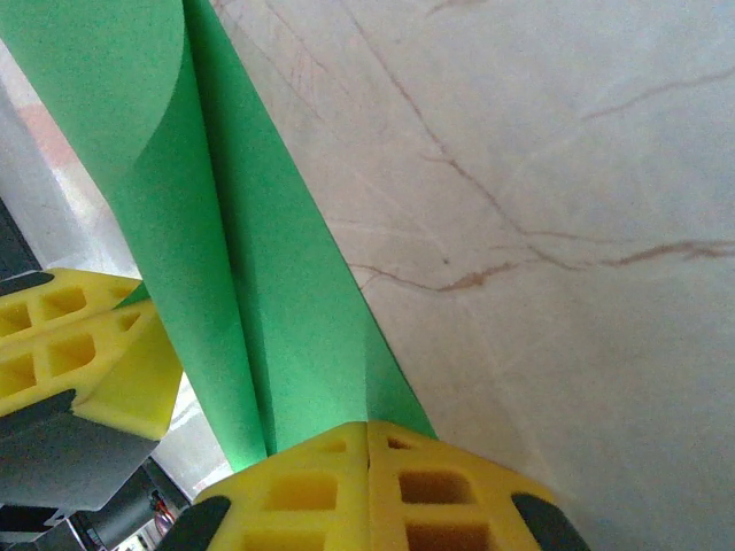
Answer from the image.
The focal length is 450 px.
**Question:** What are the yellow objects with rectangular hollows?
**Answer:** Robot gripper fingers

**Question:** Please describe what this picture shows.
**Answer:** A curled green sheet extends over a pale, veined surface, with yellow gripper fingers at the bottom edge and another yellow-fingered gripper at the left.

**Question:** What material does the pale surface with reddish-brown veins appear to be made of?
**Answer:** Marble or similar stone

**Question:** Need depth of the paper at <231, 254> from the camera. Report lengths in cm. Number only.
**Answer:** 10.0

